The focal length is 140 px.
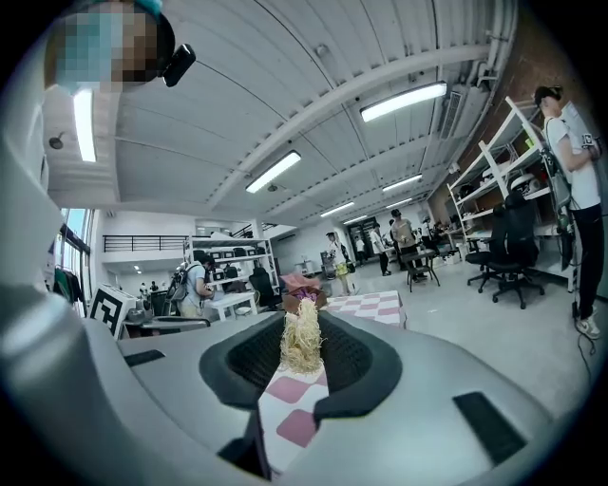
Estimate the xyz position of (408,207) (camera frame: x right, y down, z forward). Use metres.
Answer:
(3.992, -1.253, 4.568)

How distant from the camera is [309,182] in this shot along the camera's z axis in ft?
11.272

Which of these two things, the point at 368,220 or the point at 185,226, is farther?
the point at 185,226

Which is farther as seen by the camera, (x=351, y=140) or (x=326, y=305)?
(x=351, y=140)

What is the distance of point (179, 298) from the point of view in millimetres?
1280

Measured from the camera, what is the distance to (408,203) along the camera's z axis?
4577mm

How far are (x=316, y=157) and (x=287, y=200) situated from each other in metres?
1.802

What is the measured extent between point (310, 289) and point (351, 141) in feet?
8.777

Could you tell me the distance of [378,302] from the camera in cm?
59.0

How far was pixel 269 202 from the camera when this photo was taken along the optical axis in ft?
13.144

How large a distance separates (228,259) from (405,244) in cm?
379.8

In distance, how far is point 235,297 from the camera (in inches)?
75.94

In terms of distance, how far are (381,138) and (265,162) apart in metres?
2.257

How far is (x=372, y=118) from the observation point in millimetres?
1346

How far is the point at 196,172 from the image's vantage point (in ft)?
6.713

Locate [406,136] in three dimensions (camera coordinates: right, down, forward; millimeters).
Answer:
(2097, -2116, 2127)

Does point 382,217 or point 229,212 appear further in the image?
point 382,217

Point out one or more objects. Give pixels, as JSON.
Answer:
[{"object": "scrubber", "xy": [302, 341]}]
